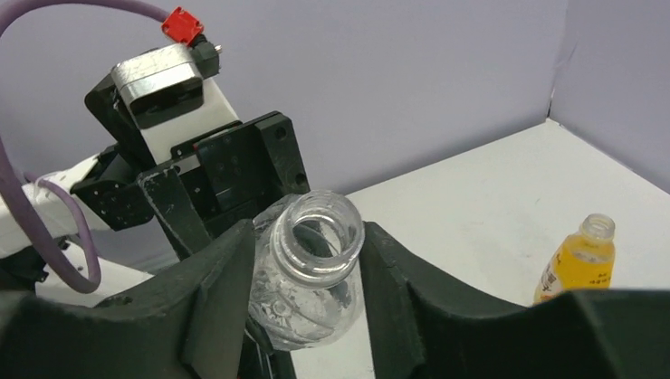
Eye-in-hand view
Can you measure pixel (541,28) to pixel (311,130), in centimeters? Estimated: 48.9 cm.
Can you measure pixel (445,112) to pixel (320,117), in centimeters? Estimated: 26.7 cm.
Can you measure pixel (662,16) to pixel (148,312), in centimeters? Estimated: 81.2 cm.
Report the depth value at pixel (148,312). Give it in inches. About 2.4 in from the camera.
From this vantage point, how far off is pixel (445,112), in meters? Somewhere near 0.816 m.
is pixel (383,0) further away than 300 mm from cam yes
